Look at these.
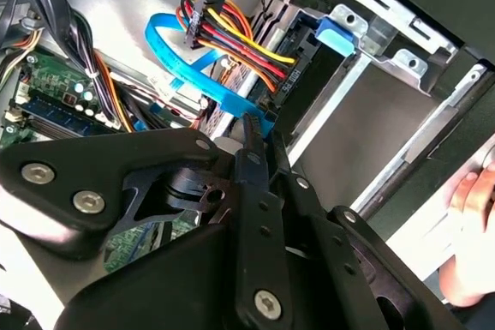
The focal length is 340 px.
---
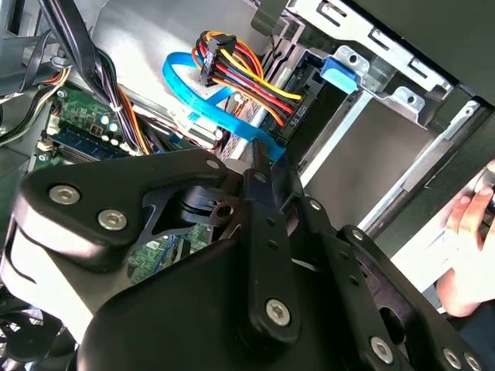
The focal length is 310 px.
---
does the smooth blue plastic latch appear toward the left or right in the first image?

Right

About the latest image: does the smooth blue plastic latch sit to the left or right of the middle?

Right

